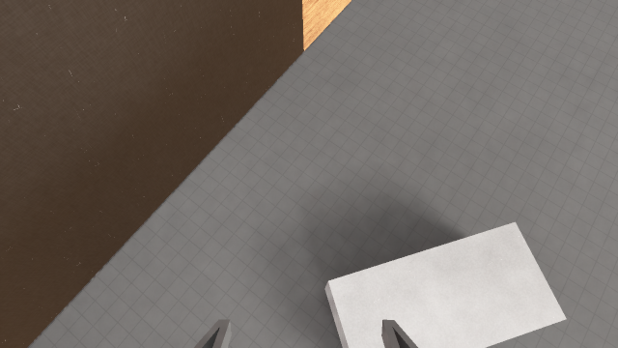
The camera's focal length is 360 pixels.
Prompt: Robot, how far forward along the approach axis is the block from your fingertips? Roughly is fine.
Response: Approx. 56mm.

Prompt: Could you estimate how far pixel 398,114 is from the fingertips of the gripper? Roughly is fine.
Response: Approx. 194mm.

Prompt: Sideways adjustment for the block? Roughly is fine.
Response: 68mm to the right.

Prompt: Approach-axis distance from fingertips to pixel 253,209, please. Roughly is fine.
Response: Approx. 133mm.

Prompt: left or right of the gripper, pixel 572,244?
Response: Right.

